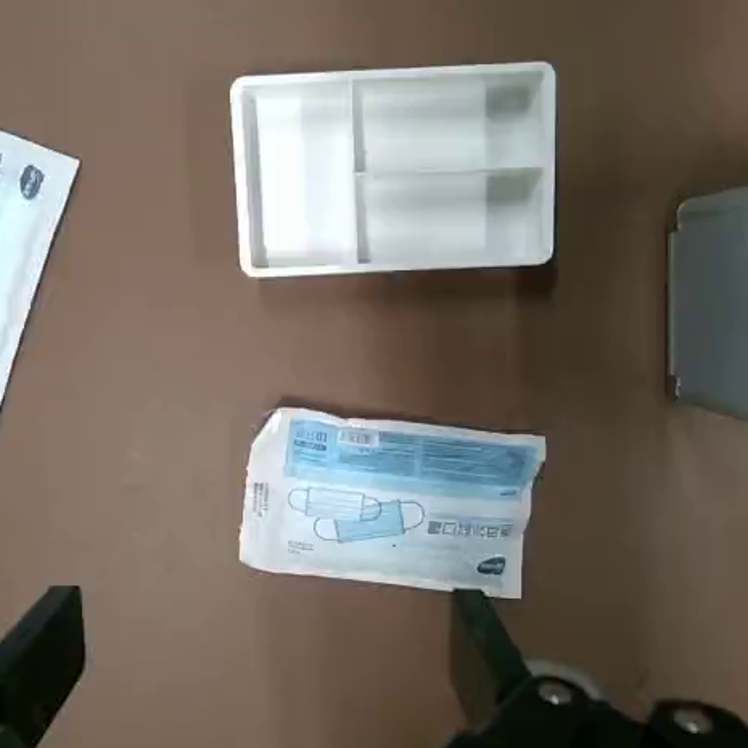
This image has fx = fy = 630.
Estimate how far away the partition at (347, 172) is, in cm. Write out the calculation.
Real size ≈ 23.6 cm
Edge pixels: (235, 177), (555, 163)
Apparent size = √((555 - 235)² + (177 - 163)²) = 320 px
Depth = focal length · real size / apparent size = 630 · 23.6 / 320 = 46.5 cm
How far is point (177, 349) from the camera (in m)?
0.514
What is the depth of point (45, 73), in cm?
48.1
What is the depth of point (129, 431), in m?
0.526
